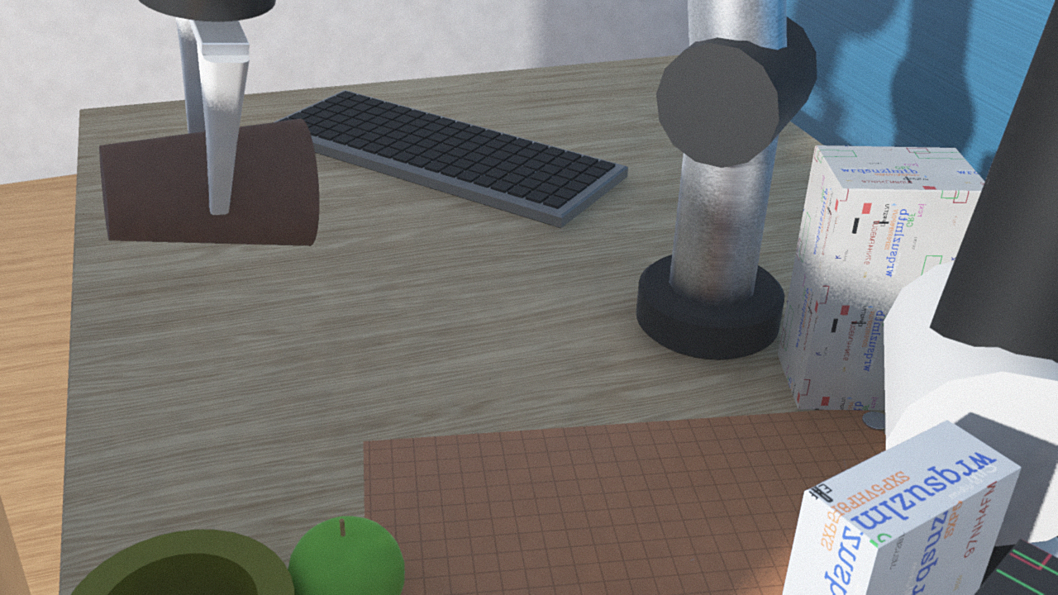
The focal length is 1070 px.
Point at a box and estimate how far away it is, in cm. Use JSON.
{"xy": [865, 262], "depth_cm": 68.3}
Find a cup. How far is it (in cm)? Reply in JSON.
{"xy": [178, 188], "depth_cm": 57.2}
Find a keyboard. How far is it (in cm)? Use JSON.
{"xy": [459, 157], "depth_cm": 105.1}
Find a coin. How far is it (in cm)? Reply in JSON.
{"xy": [874, 421], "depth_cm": 73.3}
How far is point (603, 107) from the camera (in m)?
1.215
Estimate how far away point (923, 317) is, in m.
0.542
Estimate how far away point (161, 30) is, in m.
2.931
